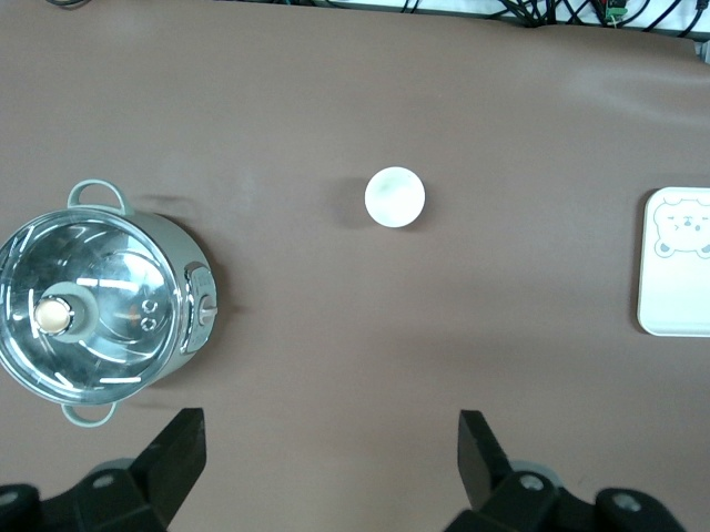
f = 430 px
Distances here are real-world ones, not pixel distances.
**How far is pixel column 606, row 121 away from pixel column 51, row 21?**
83 centimeters

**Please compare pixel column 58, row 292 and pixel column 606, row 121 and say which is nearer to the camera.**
pixel column 58, row 292

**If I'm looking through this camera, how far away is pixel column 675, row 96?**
63 centimeters

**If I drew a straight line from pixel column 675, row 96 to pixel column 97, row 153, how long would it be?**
86 centimeters

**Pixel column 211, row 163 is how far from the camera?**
64 centimeters

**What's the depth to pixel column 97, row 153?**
64 centimeters

